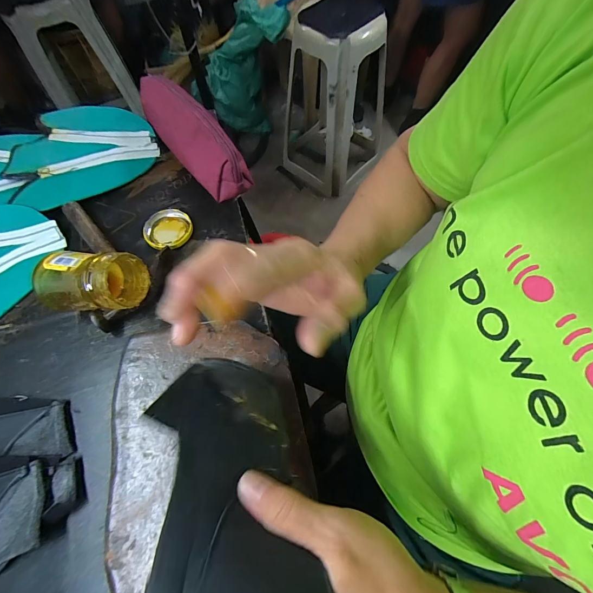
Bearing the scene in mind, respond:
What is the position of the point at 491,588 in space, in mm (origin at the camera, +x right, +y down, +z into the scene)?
(136, 204, 223)

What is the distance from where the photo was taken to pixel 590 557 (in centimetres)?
15.9

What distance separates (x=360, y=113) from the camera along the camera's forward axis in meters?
1.63

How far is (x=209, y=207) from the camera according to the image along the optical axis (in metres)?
0.43

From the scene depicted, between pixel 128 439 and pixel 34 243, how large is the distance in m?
0.28

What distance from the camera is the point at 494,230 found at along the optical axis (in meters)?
0.20

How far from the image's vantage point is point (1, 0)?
1116 millimetres

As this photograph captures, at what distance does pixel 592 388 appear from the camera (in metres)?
0.16

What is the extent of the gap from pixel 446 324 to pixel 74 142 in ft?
1.78

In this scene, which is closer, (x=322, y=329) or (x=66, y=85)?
(x=322, y=329)

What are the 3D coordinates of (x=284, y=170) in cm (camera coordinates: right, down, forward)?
(-5.3, -57.3, 144.1)

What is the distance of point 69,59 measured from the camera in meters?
1.56

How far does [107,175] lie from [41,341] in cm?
23.9

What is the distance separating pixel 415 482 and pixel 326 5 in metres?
1.27

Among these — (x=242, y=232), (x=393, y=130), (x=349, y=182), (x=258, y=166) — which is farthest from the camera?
(x=393, y=130)

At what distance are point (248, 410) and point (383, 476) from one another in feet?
0.72

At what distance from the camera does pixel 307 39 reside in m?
0.94

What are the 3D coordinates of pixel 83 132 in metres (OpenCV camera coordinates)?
(-0.311, -0.239, 0.464)

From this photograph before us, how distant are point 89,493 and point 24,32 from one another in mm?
1564

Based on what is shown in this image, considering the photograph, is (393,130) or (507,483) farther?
(393,130)

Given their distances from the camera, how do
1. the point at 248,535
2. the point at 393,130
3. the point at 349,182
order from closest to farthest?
1. the point at 248,535
2. the point at 349,182
3. the point at 393,130

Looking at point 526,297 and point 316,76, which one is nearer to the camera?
point 526,297

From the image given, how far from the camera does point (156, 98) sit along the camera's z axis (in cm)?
43.5
